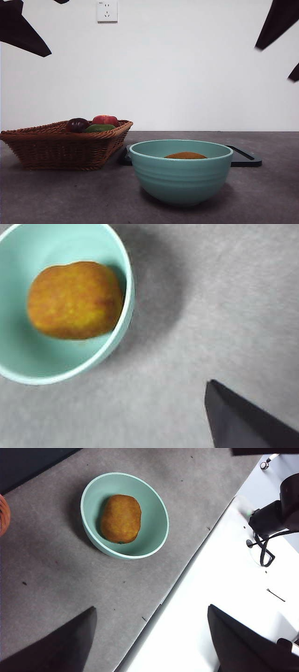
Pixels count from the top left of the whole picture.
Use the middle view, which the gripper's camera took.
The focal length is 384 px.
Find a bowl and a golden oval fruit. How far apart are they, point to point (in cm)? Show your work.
Bowl: at (2, 345), depth ≈ 28.1 cm
Golden oval fruit: at (73, 302), depth ≈ 25.6 cm
Gap across the image ≈ 6.2 cm
Depth gap = 28.1 − 25.6 = 2.5 cm
Distance = √(gap across the image² + depth gap²) = √(6.2² + 2.5²) = 6.7 cm
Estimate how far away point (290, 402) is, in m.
0.235
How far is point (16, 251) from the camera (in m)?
0.293
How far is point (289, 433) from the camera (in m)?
0.087
